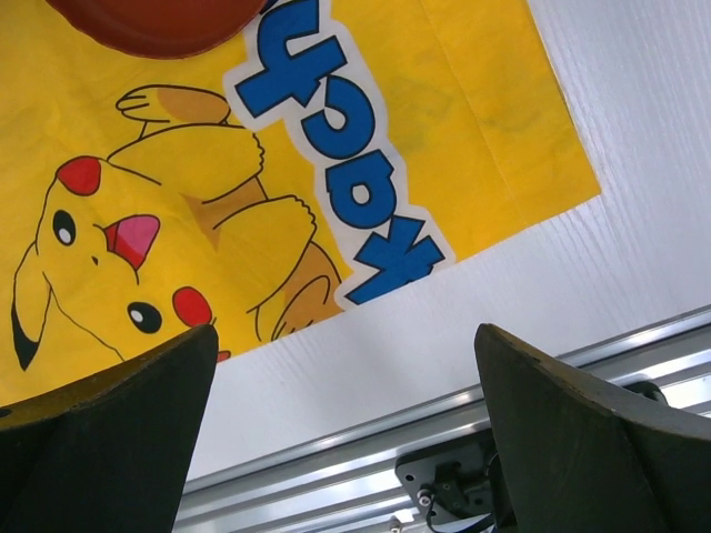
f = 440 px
[request] Which one is more distant from the lens: point (x=659, y=458) or point (x=58, y=205)?
A) point (x=659, y=458) B) point (x=58, y=205)
[reply] B) point (x=58, y=205)
[request] Find the distance between point (x=658, y=83) and the camera.
A) 108 millimeters B) 227 millimeters
[reply] B) 227 millimeters
[request] Work out how far point (x=574, y=121) is from the camera's viewpoint.
A) 117 millimeters B) 344 millimeters C) 240 millimeters D) 168 millimeters
[reply] C) 240 millimeters
[request] What's the depth of point (x=580, y=408) in this frame?
A) 82 millimeters B) 40 millimeters C) 28 millimeters D) 57 millimeters
[reply] A) 82 millimeters
[request] What's the z-distance of point (x=449, y=21) from the camera?
A) 232 millimeters B) 146 millimeters
[reply] A) 232 millimeters
[request] Point (x=472, y=310) — depth?
A) 293 millimeters B) 150 millimeters
[reply] A) 293 millimeters
